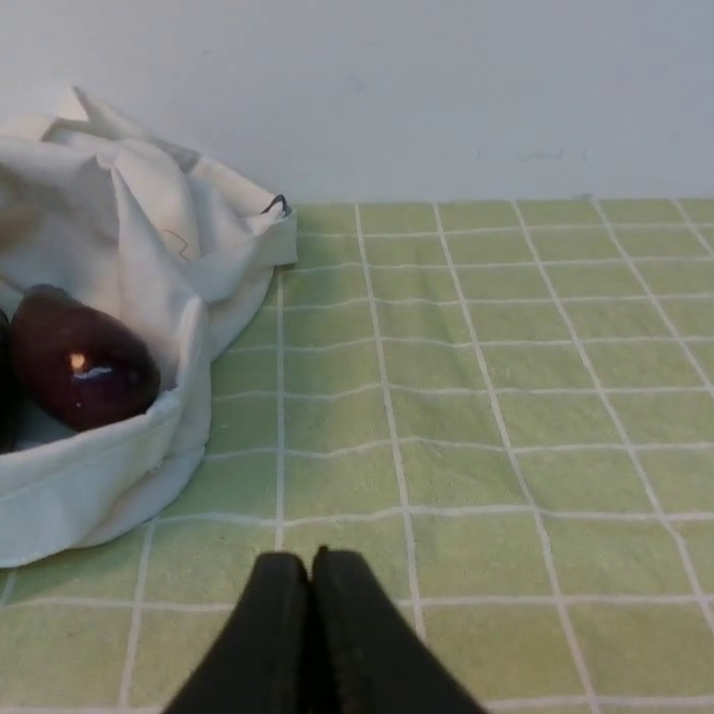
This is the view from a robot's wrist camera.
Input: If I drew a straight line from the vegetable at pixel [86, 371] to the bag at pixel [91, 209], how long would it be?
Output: The vegetable at pixel [86, 371] and the bag at pixel [91, 209] are 110 mm apart.
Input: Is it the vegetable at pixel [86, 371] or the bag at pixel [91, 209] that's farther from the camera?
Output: Between the bag at pixel [91, 209] and the vegetable at pixel [86, 371], the one that lies farther from the camera is the bag.
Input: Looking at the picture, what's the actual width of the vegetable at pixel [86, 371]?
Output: The real width of the vegetable at pixel [86, 371] is roughly 58 mm.
